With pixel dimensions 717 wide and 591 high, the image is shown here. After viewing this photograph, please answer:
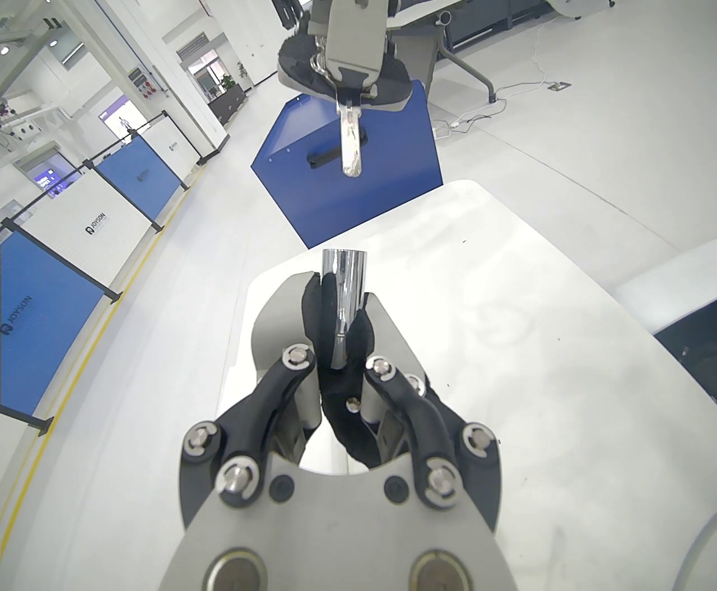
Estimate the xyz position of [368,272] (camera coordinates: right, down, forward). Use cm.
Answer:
(5.2, -5.6, 54.0)

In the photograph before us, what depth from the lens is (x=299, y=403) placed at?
0.268 ft

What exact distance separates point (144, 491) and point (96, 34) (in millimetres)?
6017

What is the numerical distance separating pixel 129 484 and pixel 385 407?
1826 mm

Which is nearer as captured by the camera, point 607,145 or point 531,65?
point 607,145

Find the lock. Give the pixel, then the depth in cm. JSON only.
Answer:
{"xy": [341, 278], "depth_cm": 11.0}

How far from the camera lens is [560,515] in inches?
8.62

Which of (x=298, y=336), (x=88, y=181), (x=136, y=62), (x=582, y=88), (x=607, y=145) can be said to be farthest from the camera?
(x=136, y=62)

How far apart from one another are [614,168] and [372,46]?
1756 mm

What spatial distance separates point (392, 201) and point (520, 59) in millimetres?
3033

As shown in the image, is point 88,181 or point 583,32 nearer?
point 583,32

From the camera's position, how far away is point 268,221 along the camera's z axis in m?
2.360

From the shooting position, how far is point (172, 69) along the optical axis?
4322 mm

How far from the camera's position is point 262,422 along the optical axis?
0.069 meters

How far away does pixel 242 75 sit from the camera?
5.780m

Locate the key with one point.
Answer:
(350,146)

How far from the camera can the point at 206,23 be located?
5.006 metres

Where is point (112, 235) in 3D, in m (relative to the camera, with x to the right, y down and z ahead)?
(-2.814, -0.786, 3.138)

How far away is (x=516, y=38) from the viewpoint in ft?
8.808
